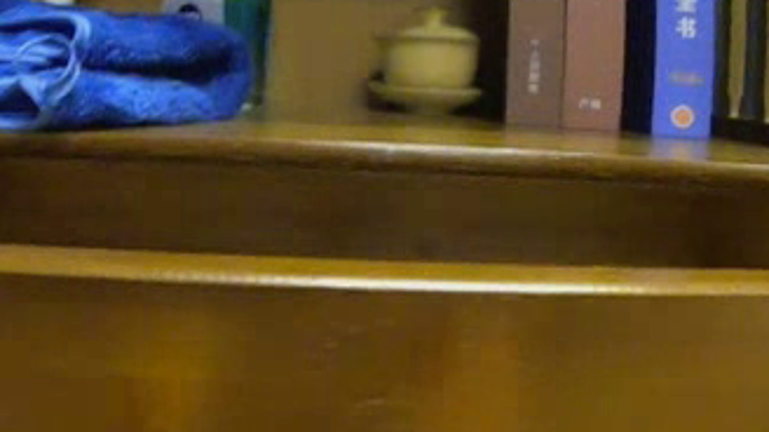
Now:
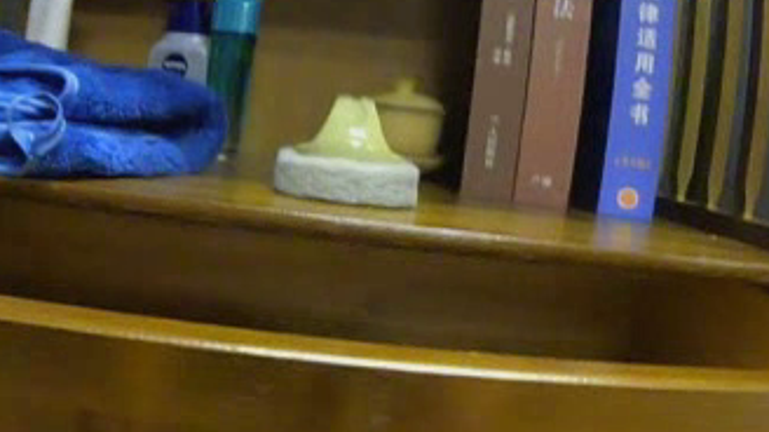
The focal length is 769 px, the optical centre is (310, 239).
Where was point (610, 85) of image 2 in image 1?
[653, 0]
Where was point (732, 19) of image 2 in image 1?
out of view
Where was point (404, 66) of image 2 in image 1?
out of view
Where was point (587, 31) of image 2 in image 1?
out of view
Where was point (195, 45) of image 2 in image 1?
out of view
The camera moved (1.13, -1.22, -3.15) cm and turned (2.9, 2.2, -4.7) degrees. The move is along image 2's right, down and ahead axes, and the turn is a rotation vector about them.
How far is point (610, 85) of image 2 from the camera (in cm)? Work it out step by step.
Same point in image 1: (653, 0)
Lens distortion: too large to triangulate
Estimated depth ≈ 46.9 cm
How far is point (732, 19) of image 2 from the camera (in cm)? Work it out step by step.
Same point in image 1: out of view, so can't triangulate
Estimated depth ≈ 43.5 cm
